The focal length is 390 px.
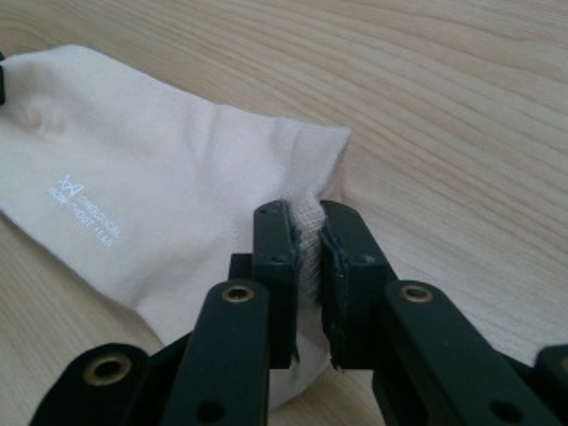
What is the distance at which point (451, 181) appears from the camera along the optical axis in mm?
142

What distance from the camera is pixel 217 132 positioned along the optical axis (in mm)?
139

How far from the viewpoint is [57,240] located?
12.4 cm

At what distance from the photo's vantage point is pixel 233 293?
7.0 cm

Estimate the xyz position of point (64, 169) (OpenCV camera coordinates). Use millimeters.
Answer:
(-86, -17, 147)

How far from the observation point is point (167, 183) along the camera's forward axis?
5.15 inches

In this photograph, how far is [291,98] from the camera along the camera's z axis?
176 millimetres

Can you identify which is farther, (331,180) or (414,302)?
(331,180)

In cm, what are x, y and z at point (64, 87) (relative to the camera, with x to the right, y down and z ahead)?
(-9.2, -5.3, 15.8)

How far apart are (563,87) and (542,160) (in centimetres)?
3.6

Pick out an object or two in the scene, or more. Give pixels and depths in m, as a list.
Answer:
- sock (137, 178): 0.136 m

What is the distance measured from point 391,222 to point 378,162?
26mm

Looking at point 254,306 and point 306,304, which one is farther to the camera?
point 306,304

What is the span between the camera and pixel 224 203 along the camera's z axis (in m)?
0.117

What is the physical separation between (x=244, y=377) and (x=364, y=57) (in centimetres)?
16.3

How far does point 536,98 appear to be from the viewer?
151mm

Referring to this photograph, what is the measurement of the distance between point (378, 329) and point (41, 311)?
0.139 meters

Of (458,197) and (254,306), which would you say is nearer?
(254,306)
